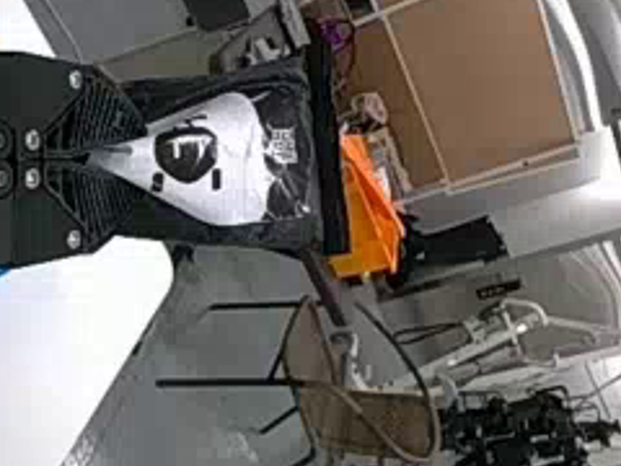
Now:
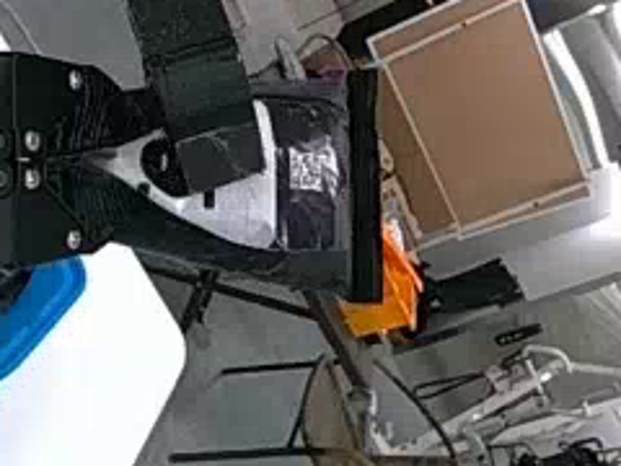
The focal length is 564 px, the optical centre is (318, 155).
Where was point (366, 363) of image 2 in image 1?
[347, 303]
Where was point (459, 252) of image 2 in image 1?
[447, 207]
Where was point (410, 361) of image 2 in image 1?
[393, 309]
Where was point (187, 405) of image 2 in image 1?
[177, 336]
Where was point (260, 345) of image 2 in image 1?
[247, 285]
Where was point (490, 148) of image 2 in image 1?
[484, 106]
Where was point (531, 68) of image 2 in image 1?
[531, 28]
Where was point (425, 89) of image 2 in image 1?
[424, 43]
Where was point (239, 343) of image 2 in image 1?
[228, 279]
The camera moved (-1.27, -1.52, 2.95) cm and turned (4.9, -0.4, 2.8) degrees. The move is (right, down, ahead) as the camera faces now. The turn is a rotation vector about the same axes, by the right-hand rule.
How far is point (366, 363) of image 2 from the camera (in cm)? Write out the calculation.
Same point in image 1: (347, 303)
Lens distortion: small
Without the rotation = (347, 303) rotated by (-4.9, 0.4, -2.8) degrees = (360, 354)
Parallax in y = 354 - 363 = -9 px, too small to triangulate
Estimated depth ≈ 141.8 cm
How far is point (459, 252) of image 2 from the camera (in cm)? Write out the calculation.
Same point in image 1: (447, 207)
Lens distortion: small
Without the rotation = (447, 207) rotated by (-4.9, 0.4, -2.8) degrees = (456, 250)
Parallax in x = 456 - 459 = -3 px, too small to triangulate
Estimated depth ≈ 503.5 cm
